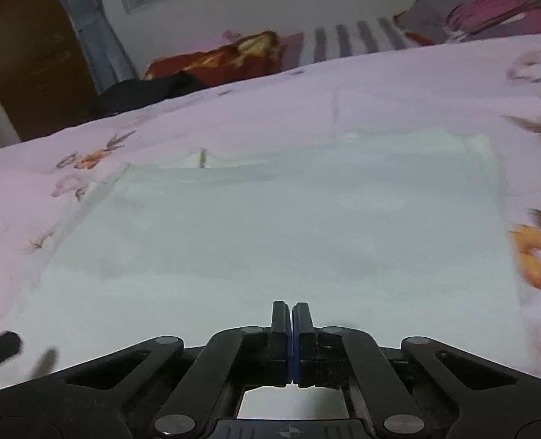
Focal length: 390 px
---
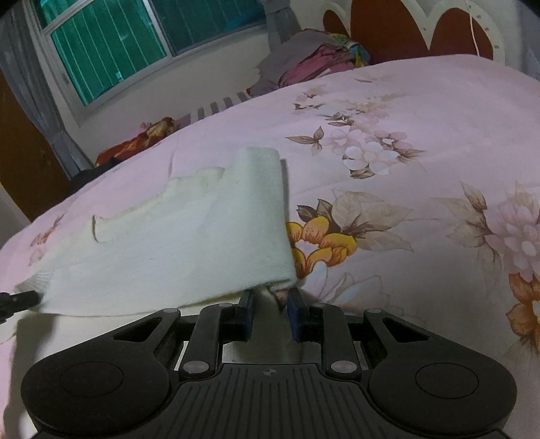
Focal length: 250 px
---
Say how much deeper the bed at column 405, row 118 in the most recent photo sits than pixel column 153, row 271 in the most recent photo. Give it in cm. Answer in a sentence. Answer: The bed at column 405, row 118 in the most recent photo is 5.5 cm farther back.
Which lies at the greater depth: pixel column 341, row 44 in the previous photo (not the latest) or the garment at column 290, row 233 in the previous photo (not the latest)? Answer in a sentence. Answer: That's pixel column 341, row 44 in the previous photo (not the latest).
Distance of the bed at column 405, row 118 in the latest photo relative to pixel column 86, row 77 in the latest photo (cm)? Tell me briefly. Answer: ~205.5 cm
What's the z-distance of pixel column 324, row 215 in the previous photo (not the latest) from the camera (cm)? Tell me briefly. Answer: Approximately 27.0 cm.
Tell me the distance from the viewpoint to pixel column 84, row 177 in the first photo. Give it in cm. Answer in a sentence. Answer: That's 44.2 cm.
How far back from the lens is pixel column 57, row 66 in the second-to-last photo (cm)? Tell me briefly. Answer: Maybe 188.3 cm.
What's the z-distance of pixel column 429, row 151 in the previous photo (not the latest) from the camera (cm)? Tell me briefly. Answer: Somewhere near 29.0 cm.
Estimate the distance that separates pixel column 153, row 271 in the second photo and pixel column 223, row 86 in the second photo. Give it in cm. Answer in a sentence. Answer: I get 172.6 cm.
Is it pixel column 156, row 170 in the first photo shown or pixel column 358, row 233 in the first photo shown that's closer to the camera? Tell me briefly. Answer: Pixel column 358, row 233 in the first photo shown.
